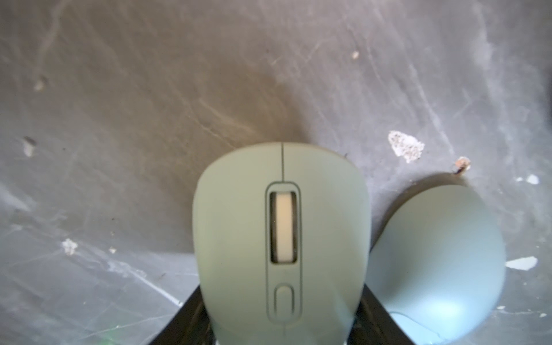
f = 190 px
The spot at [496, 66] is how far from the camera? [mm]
Its depth is about 87 mm.
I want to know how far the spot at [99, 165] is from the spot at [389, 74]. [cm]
Around 13.3 cm, point to point.
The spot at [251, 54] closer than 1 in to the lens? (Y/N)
N
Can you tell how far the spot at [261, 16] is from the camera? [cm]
The depth is 7.3 cm.
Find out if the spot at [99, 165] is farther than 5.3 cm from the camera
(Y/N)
Y
